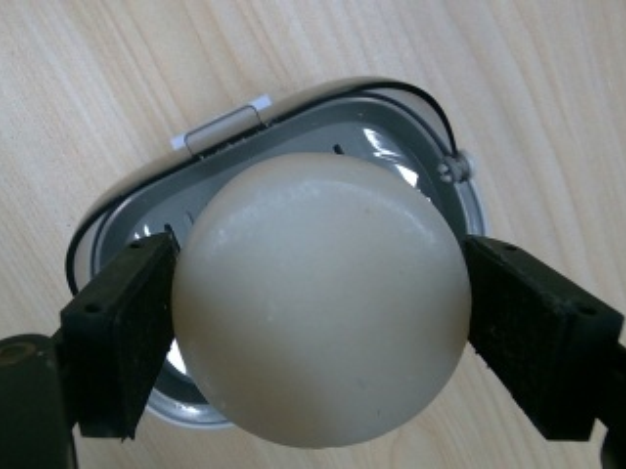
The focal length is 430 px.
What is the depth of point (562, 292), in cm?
7.1
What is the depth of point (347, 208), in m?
0.075
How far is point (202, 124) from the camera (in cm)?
16.8
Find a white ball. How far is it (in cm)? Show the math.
Pixel: (323, 298)
Edge pixels: (190, 237), (453, 369)
Apparent size = sqrt((453 - 190)^2 + (369 - 237)^2) = 294 px
Physical size: about 5.6 cm
Depth = focal length * physical size / apparent size = 430 * 5.6 / 294 = 8.2 cm
